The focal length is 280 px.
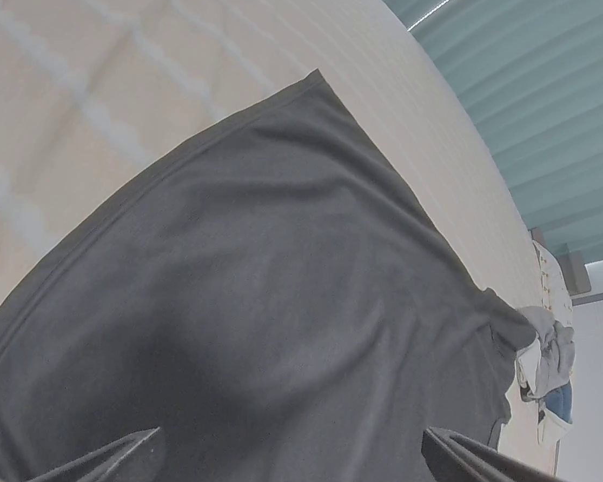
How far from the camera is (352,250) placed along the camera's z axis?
0.793 ft

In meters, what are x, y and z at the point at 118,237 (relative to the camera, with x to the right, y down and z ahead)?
(-0.096, -0.005, 0.133)

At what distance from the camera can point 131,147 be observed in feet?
0.516

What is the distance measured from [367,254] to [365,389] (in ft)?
0.386

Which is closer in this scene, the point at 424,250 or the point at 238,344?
the point at 238,344

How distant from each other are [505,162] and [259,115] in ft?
5.406

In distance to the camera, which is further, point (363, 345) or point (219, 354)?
point (363, 345)

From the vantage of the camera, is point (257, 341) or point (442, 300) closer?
point (257, 341)

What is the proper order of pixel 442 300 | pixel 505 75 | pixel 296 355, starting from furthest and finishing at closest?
pixel 505 75
pixel 442 300
pixel 296 355

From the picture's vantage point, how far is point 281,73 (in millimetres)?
280

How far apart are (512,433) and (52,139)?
2.679ft

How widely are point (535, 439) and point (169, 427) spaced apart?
1001mm

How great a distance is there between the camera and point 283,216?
0.206 meters

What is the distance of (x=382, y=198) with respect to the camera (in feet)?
0.983

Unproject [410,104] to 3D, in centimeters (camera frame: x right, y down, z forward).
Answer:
(21.3, -27.8, 52.9)

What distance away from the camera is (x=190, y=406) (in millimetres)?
121

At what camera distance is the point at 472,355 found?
34.3 cm

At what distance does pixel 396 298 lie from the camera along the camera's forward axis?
0.261 m

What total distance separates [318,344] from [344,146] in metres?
0.196

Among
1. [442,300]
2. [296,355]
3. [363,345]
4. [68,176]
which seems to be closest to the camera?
[68,176]

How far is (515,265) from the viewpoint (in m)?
0.750

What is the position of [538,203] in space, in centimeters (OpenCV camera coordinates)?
(139.7, -28.2, 139.8)

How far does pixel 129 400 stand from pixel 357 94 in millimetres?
419
